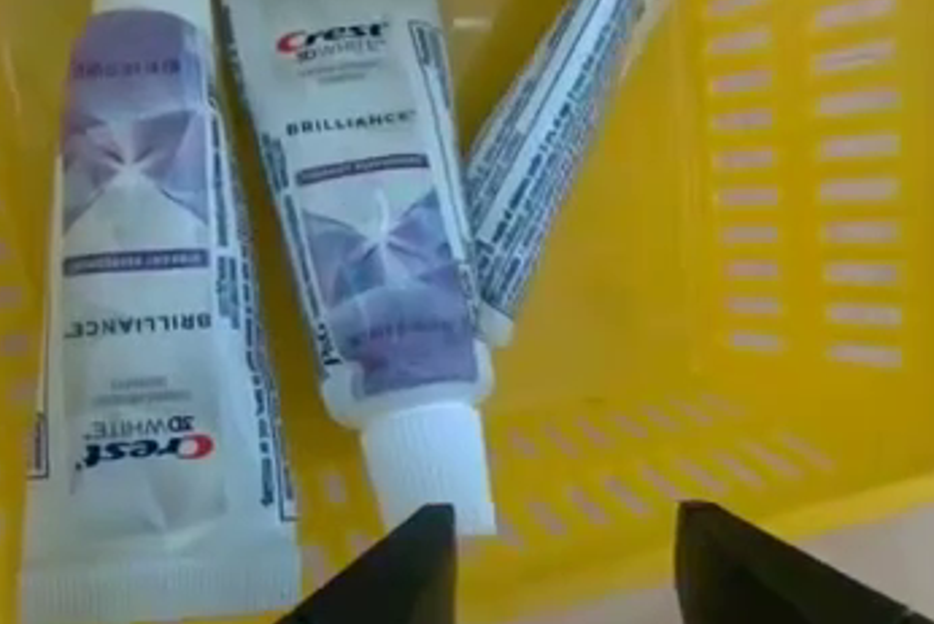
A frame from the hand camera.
How far ahead of your fingertips is the white tube at <160, 495>, counting only the way the gripper faces (millimetres)?
7 mm.

How far ahead of your fingertips is the yellow bin at <740, 360>, counting only the way the gripper faces (millimetres)?
67 mm.

In this wrist-cam shot, is the white tube at <160, 495> on the left or the right side of the fingers?
Left.

pointing line of jaws within 20 mm of the yellow bin at <740, 360>
No.

